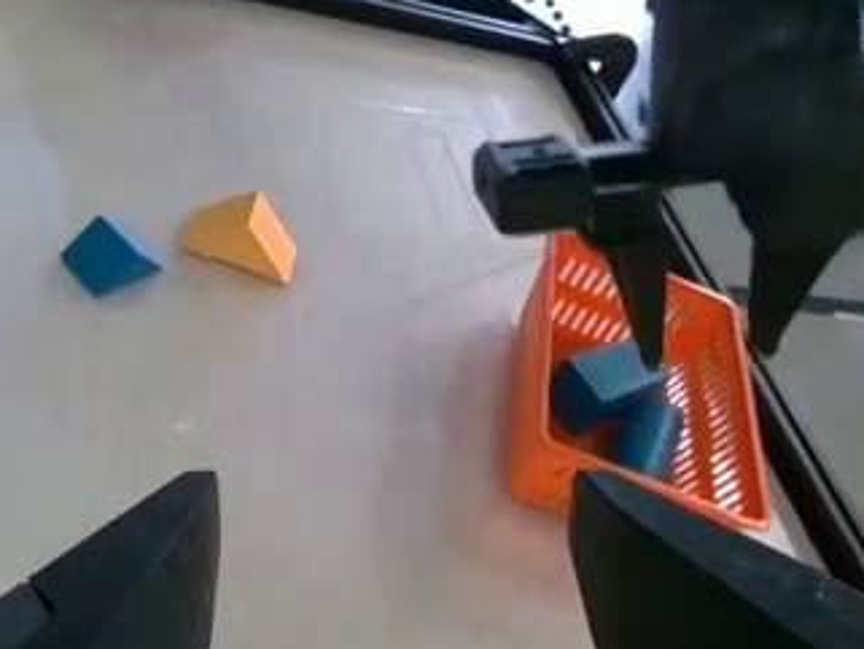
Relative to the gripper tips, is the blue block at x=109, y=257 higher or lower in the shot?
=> higher
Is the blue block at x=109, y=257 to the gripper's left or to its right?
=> left
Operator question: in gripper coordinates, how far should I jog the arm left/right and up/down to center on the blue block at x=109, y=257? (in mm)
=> left by 115 and down by 40
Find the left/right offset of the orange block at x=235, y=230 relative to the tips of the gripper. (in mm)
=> left by 60
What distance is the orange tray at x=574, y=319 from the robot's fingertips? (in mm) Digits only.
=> 400
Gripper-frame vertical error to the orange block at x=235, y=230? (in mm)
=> down by 34
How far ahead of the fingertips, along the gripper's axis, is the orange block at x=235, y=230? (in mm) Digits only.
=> 331
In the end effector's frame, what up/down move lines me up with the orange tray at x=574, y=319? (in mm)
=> down by 91
